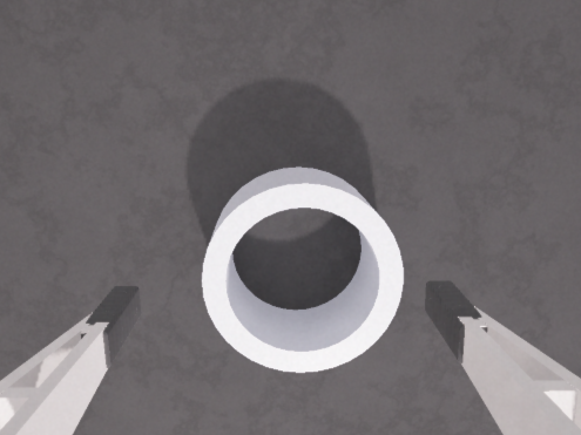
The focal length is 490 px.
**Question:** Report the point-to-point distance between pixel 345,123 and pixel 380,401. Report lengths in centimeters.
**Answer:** About 18 cm.

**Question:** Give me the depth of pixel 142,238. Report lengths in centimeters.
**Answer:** Somewhere near 28 cm.

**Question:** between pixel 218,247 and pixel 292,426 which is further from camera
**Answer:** Pixel 292,426 is deeper.

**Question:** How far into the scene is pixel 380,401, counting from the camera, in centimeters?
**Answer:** Depth: 32 cm.

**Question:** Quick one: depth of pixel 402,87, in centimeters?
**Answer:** Roughly 27 cm from the viewpoint.

